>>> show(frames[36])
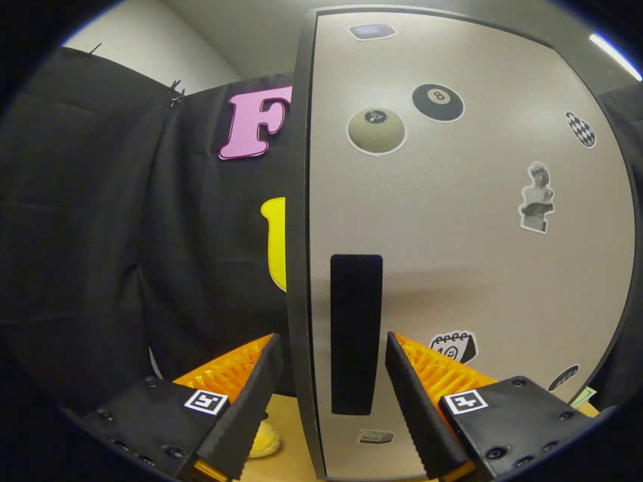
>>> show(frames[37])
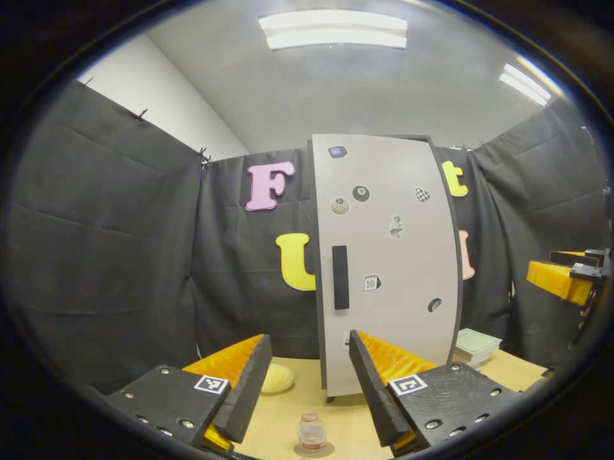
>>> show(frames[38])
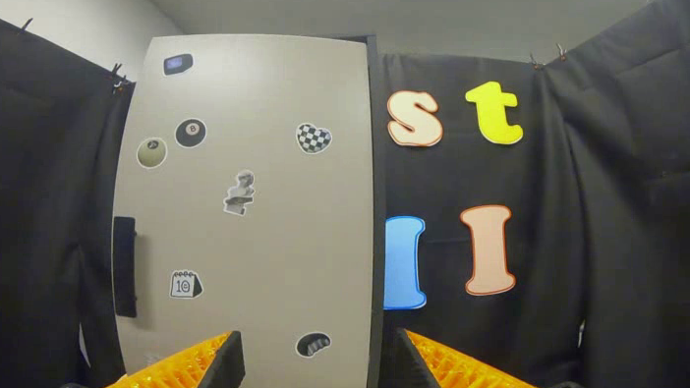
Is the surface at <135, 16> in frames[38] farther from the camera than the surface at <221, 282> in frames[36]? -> yep
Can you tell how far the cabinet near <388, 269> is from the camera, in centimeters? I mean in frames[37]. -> 46.8 centimeters
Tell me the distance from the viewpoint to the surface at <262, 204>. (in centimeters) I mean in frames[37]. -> 113.7 centimeters
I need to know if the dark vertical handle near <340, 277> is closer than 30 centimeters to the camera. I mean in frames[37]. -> nope
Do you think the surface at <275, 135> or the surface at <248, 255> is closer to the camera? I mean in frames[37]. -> the surface at <248, 255>
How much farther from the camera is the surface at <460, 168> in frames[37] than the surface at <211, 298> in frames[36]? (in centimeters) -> 33.5 centimeters
